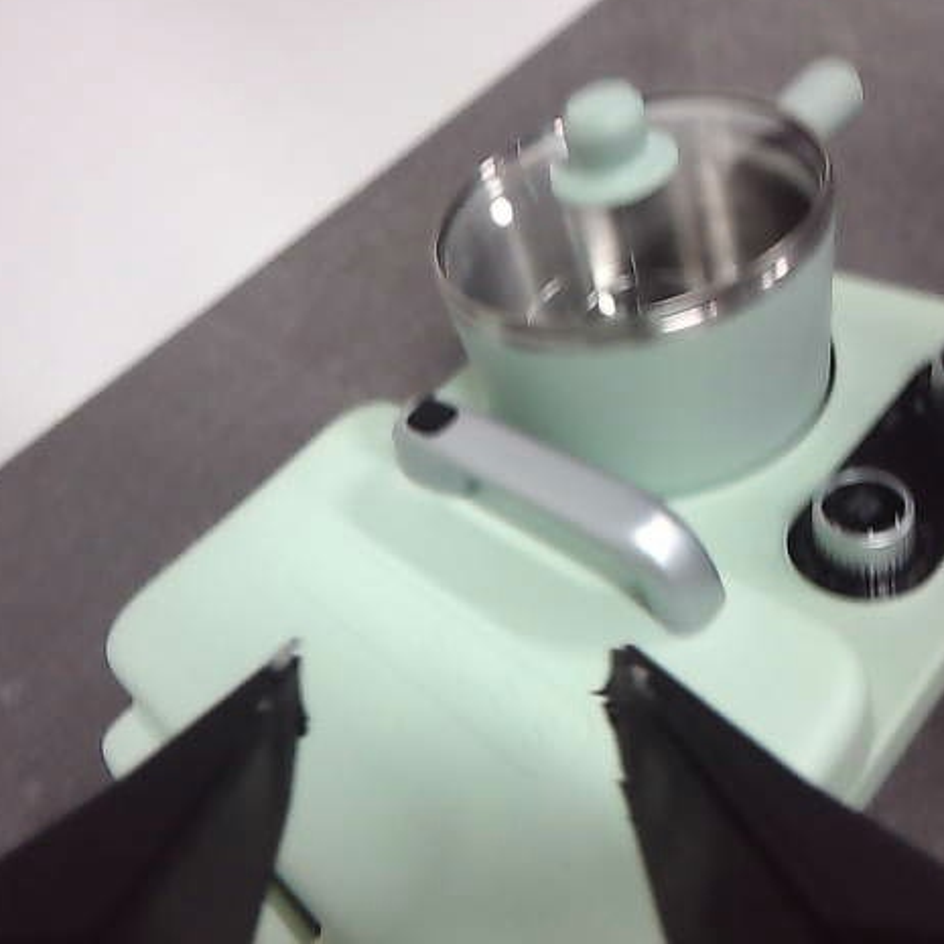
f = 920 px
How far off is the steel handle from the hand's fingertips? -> 174 mm
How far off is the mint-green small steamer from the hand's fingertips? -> 223 mm
